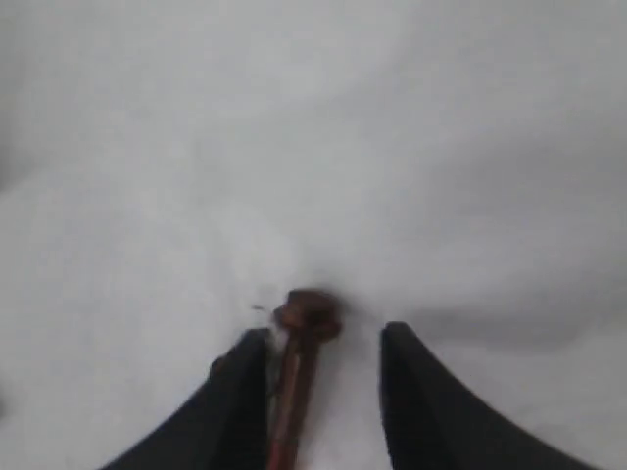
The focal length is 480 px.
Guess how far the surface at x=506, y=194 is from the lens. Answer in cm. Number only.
13.4
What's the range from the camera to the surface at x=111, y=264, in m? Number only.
0.157
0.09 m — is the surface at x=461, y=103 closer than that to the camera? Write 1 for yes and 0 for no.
0
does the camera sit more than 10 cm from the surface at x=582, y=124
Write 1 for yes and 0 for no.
1
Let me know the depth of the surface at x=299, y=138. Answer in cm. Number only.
14.4
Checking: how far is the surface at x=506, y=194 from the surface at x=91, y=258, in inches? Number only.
5.1
